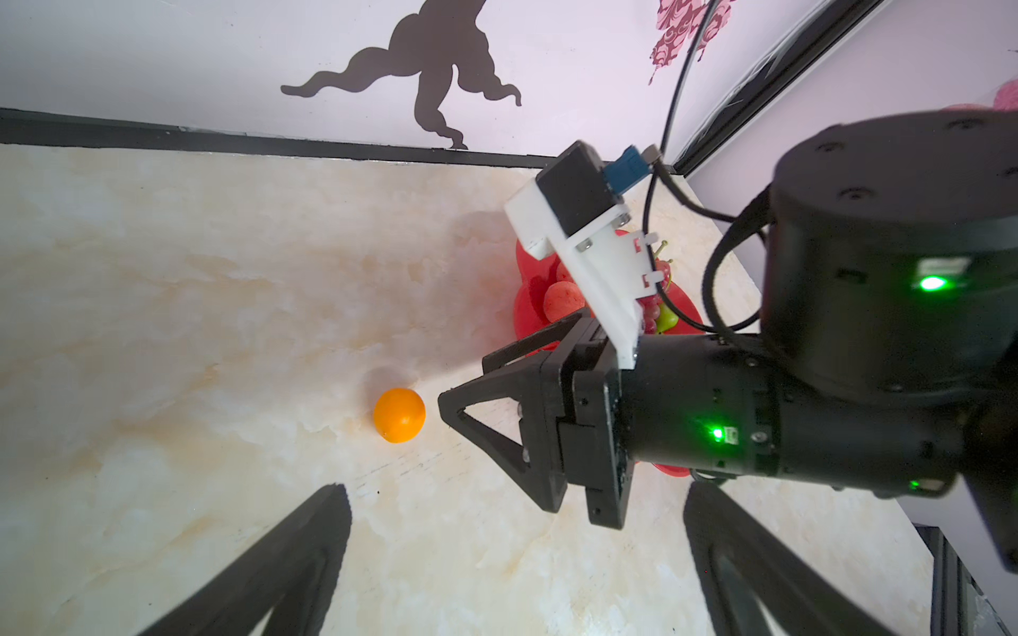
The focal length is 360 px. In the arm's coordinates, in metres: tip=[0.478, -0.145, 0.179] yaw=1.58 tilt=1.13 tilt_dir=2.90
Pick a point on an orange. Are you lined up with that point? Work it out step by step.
Orange: pixel (401, 405)
Spot straight below the gripper: (384, 539)
Offset right in the picture ≈ -0.008 m (measured in the arm's xy plane; from this camera angle, the point appears right of the landing spot)
Offset up in the picture ≈ 0.067 m
Picture right, in the arm's axes = (cos(yaw), sin(yaw)) = (cos(1.58), sin(1.58)) = (-0.009, 1.000)
Picture up, in the arm's axes = (-sin(yaw), cos(yaw)) = (-1.000, -0.009)
Move = offset right × picture right + offset up × picture up = -0.008 × (-0.009, 1.000) + 0.067 × (-1.000, -0.009) = (-0.067, -0.009) m
New position = tip + move = (0.478, -0.145) + (-0.067, -0.009) = (0.411, -0.154) m
Distance to move = √((-0.067)² + (-0.009)²) = 0.068 m
Lined up (within 0.02 m)? 0.068 ≥ 0.02, so no
